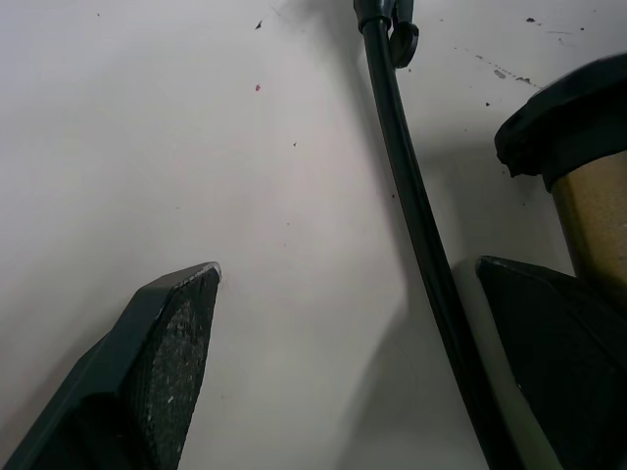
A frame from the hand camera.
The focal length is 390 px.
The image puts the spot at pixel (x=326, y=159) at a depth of 12 cm.
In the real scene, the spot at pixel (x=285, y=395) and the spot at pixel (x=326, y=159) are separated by 7 cm, point to point.
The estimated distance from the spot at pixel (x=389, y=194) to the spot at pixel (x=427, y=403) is 5 cm.
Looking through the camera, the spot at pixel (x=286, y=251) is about 11 cm away.
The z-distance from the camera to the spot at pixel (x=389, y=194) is 11 cm.
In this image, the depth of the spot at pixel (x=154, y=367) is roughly 6 cm.
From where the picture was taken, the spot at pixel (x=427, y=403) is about 9 cm away.
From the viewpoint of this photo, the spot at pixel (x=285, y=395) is 9 cm away.
